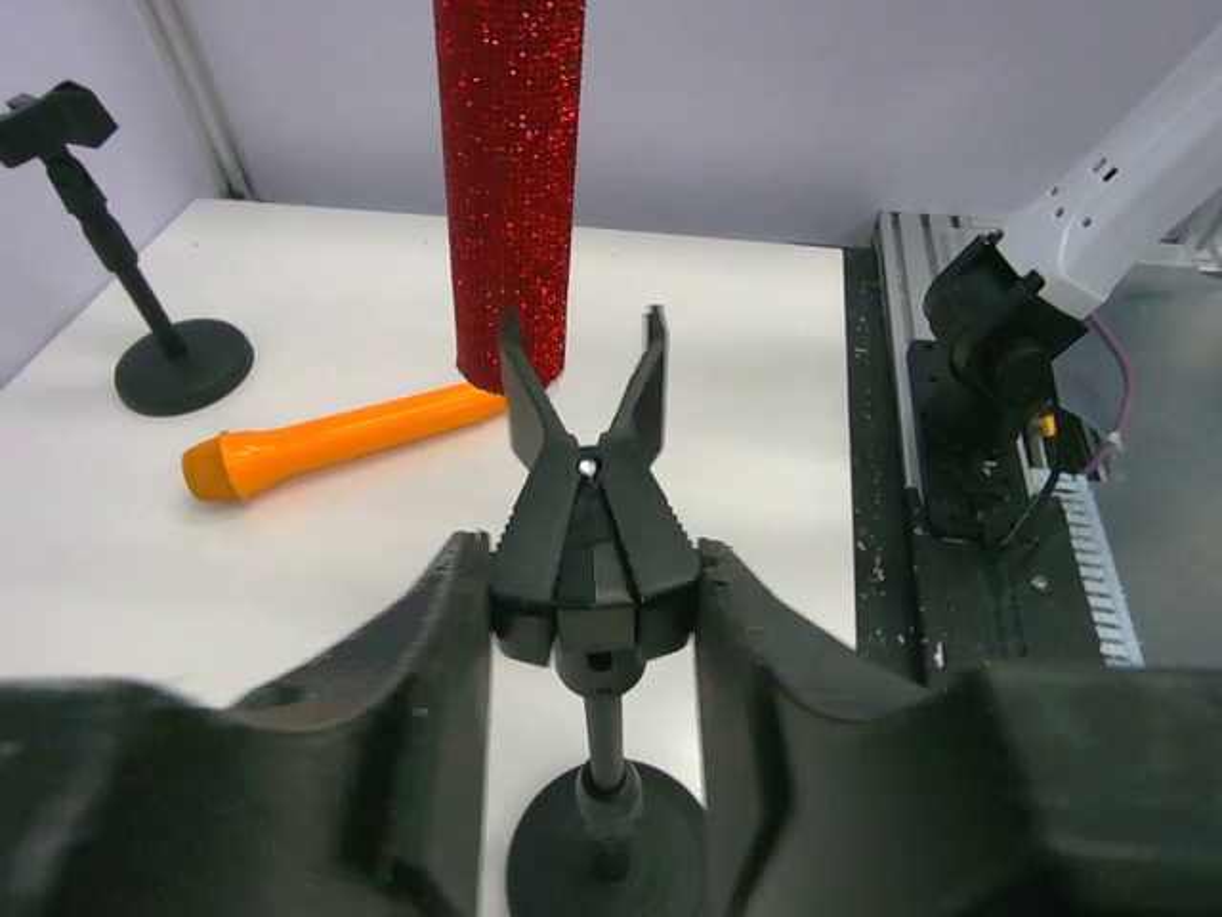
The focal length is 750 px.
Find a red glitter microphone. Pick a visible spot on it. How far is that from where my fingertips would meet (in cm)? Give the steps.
Where the fingertips would meet: pixel (595, 554), depth ≈ 14.9 cm
Red glitter microphone: pixel (506, 52), depth ≈ 18.4 cm
Ahead = object depth - fingertip depth = 18.4 - 14.9 = 3.5 cm
Right of the fingertips ≈ -2.3 cm
Down from the fingertips ≈ -12.0 cm
Straight-line distance = √(ahead² + right² + down²) = √(3.5² + (-2.3)² + (-12.0)²) = 12.7 cm
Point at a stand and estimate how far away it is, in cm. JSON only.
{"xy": [188, 363], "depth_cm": 61.7}
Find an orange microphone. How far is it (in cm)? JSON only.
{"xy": [226, 469], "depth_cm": 50.9}
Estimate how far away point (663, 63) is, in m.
0.697
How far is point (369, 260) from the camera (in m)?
0.733
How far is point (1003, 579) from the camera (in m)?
0.481
